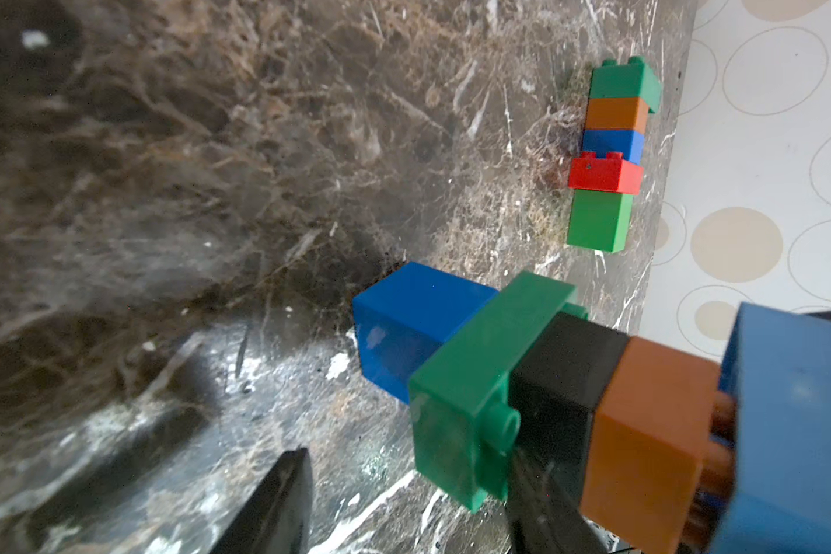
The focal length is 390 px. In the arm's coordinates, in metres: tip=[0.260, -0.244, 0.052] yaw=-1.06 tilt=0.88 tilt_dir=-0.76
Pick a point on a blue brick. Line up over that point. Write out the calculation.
Blue brick: pixel (412, 310)
Spot straight below the gripper: (298, 397)
Offset right in the picture ~ 0.028 m
Offset up in the picture ~ 0.025 m
Picture right, in the arm's axes = (cos(yaw), sin(yaw)) = (cos(-1.06), sin(-1.06)) = (0.489, -0.872)
Picture up, in the arm's axes = (-sin(yaw), cos(yaw)) = (0.872, 0.489)
Move = offset right * picture right + offset up * picture up = 0.028 * (0.489, -0.872) + 0.025 * (0.872, 0.489) = (0.035, -0.012) m
New position = tip + move = (0.260, -0.244) + (0.035, -0.012) = (0.295, -0.256) m
Distance to move = sqrt(0.035**2 + (-0.012)**2) = 0.037 m
Lined up before moving (within 0.02 m)? 0.037 >= 0.02, so no
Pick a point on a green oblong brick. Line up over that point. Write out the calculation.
Green oblong brick: pixel (458, 386)
Spot straight below the gripper: (298, 397)
Offset right in the picture ~ 0.010 m
Offset up in the picture ~ 0.020 m
Picture right, in the arm's axes = (cos(yaw), sin(yaw)) = (cos(-1.06), sin(-1.06)) = (0.489, -0.872)
Picture up, in the arm's axes = (-sin(yaw), cos(yaw)) = (0.872, 0.489)
Move = offset right * picture right + offset up * picture up = 0.010 * (0.489, -0.872) + 0.020 * (0.872, 0.489) = (0.022, 0.001) m
New position = tip + move = (0.260, -0.244) + (0.022, 0.001) = (0.282, -0.243) m
Distance to move = sqrt(0.022**2 + 0.001**2) = 0.022 m
Lined up before moving (within 0.02 m)? 0.022 >= 0.02, so no
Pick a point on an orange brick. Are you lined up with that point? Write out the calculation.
Orange brick: pixel (649, 439)
Spot straight below the gripper: (298, 397)
Offset right in the picture ~ 0.021 m
Offset up in the picture ~ 0.019 m (measured parallel to the ground, though from here the point appears below the landing spot)
Picture right, in the arm's axes = (cos(yaw), sin(yaw)) = (cos(-1.06), sin(-1.06)) = (0.489, -0.872)
Picture up, in the arm's axes = (-sin(yaw), cos(yaw)) = (0.872, 0.489)
Move = offset right * picture right + offset up * picture up = 0.021 * (0.489, -0.872) + 0.019 * (0.872, 0.489) = (0.027, -0.009) m
New position = tip + move = (0.260, -0.244) + (0.027, -0.009) = (0.287, -0.253) m
Distance to move = sqrt(0.027**2 + (-0.009)**2) = 0.028 m
Lined up (within 0.02 m)? 0.028 >= 0.02, so no
